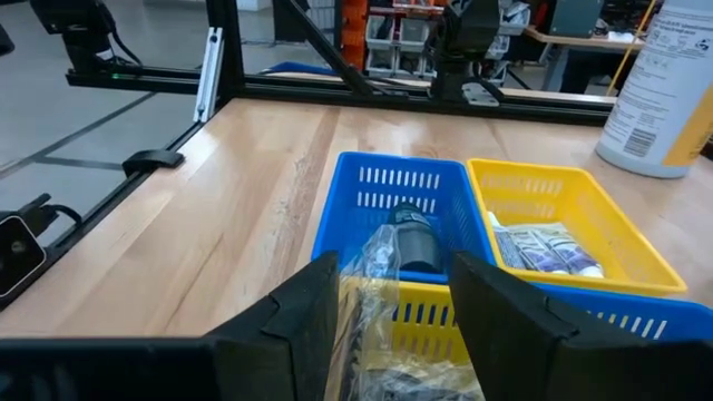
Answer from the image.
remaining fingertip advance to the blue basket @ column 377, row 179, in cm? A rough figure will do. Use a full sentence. The remaining forward travel before the fingers are even with the blue basket @ column 377, row 179 is 23 cm.
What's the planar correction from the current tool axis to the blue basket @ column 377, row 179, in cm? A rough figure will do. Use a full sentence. Aligning the claw with the blue basket @ column 377, row 179 in the gripper frame takes 1 cm to the right and 4 cm down.
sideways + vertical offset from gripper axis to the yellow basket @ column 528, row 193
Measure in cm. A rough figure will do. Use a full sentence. The in-plane displacement from the gripper axis to the yellow basket @ column 528, row 193 amounts to 15 cm to the right and 6 cm down.
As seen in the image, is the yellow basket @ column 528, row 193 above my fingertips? Yes.
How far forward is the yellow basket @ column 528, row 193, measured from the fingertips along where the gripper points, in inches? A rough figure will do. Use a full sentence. The gripper's remaining advance to be level with the yellow basket @ column 528, row 193 is 9 in.
